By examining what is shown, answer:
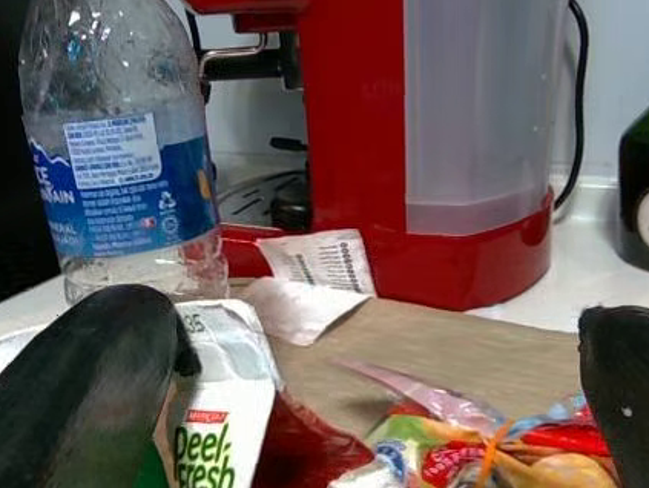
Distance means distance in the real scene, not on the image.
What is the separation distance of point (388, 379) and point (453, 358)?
10.2 centimetres

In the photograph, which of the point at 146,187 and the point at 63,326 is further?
the point at 146,187

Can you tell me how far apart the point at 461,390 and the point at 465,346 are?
4.6 centimetres

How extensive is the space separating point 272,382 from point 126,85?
0.129 m

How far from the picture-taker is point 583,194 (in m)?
0.514

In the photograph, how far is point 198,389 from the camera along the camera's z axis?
0.104 meters

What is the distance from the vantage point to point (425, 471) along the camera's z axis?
192 mm

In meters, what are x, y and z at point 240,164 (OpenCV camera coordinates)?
(-0.092, -0.085, 0.678)

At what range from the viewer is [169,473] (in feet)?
0.324

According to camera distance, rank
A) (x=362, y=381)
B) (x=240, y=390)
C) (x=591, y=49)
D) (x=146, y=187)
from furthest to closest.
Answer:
(x=591, y=49)
(x=362, y=381)
(x=146, y=187)
(x=240, y=390)

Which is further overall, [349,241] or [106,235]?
[349,241]

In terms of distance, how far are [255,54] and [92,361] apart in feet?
1.335

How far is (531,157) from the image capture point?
37.9cm

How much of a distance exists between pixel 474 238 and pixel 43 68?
254mm

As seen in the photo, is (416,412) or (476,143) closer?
(416,412)

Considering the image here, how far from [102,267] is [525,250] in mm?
277

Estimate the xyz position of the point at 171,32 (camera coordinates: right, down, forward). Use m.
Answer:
(-0.051, -0.070, 0.208)

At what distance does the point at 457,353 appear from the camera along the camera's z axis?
0.338 metres

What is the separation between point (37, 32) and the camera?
20.1cm

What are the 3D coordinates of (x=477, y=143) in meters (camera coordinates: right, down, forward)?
(0.087, -0.057, 0.355)

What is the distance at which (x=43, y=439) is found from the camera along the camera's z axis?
0.061 metres

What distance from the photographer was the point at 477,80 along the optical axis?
13.52 inches

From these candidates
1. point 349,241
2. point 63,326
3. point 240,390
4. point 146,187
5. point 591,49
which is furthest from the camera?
point 591,49
